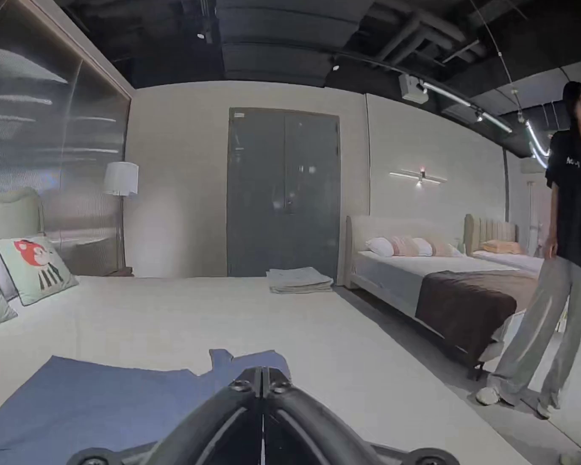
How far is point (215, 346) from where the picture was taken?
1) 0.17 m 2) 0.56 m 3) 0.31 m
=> 2
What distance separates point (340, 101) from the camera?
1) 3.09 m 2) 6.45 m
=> 1
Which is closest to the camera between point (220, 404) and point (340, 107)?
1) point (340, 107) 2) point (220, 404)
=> 2
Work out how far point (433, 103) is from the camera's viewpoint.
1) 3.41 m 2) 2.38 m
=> 1
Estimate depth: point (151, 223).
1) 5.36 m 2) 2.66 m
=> 2
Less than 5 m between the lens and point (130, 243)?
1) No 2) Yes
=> 2
